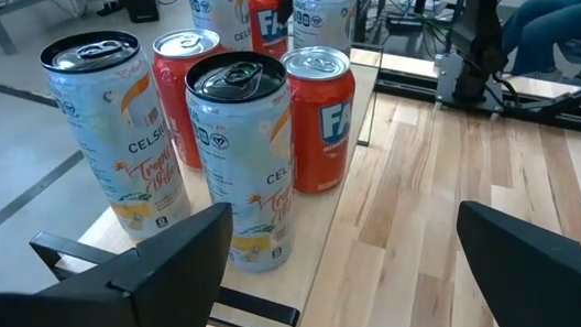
**Question:** Going by depth from the camera, is the point at (46, 278) the nearer one relative to the point at (517, 121)?
[A] No [B] Yes
**Answer:** [A] No

**Question:** Tell me the distance between the camera and the point at (475, 14).
[A] 57 cm [B] 33 cm
**Answer:** [A] 57 cm

**Question:** how far between the point at (122, 165) and the point at (242, 153)
[A] 16 cm [B] 10 cm [C] 6 cm
**Answer:** [B] 10 cm

**Question:** What is the distance between the camera and the point at (198, 85)?
[A] 19 cm [B] 33 cm
**Answer:** [A] 19 cm

